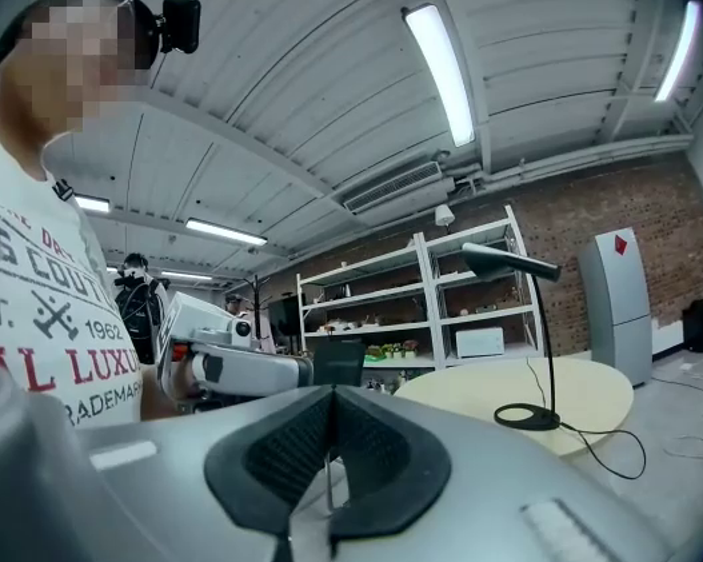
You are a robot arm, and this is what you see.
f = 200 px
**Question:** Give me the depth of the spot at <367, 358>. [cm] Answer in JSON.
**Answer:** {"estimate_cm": 246.4}

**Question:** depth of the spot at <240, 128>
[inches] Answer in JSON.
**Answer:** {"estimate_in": 56.5}

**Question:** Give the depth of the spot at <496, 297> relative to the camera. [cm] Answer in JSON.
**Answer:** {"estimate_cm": 216.7}

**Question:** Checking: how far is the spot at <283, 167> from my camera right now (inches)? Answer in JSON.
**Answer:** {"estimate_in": 74.1}

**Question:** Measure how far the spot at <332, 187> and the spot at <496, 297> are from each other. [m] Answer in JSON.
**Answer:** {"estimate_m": 2.481}

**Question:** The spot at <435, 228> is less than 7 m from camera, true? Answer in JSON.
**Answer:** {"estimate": true}

